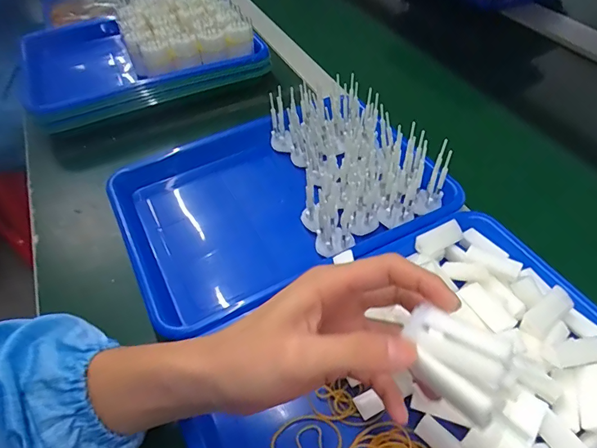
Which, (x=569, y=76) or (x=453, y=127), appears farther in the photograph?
(x=569, y=76)

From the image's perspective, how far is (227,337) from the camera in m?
0.252

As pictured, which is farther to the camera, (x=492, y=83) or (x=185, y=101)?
(x=492, y=83)

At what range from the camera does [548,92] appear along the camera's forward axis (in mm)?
1074

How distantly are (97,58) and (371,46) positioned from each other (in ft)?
2.128

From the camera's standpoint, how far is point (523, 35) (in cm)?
93.5

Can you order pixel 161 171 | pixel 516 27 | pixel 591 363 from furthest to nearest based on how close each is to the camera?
1. pixel 516 27
2. pixel 161 171
3. pixel 591 363

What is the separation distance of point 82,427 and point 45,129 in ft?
1.423

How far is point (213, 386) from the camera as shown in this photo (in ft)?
0.780

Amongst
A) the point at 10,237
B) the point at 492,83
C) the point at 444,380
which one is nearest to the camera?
the point at 444,380

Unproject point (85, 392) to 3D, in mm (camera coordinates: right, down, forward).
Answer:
(-134, 106, 281)

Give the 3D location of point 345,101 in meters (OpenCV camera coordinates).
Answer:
(0.060, -0.155, 0.553)

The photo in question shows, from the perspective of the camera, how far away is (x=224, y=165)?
0.557 meters

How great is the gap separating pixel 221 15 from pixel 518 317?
55.9 cm

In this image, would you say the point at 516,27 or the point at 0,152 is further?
the point at 0,152

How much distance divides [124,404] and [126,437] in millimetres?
44

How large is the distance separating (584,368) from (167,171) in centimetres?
46.1

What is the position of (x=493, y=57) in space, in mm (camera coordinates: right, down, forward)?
(440, -375, 971)

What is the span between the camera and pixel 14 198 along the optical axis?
1153 millimetres

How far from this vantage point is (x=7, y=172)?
1131mm

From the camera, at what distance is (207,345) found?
257 mm

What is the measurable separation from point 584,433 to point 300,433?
0.660 feet

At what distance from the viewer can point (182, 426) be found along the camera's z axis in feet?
1.096
